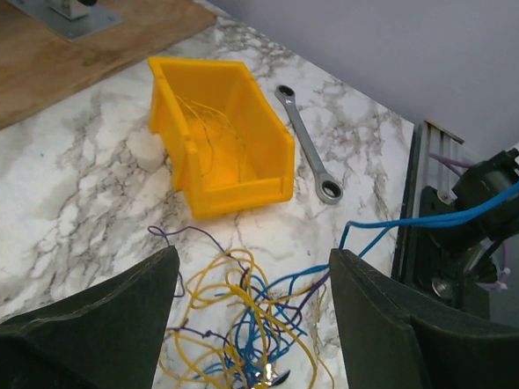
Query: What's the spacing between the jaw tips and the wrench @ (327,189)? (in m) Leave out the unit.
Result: 0.337
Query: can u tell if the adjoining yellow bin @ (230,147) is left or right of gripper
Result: left
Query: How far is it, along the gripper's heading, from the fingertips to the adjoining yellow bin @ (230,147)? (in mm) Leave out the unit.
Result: 270
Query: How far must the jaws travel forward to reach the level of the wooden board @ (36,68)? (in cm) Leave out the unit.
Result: 29.8
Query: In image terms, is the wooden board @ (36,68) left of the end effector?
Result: Yep.
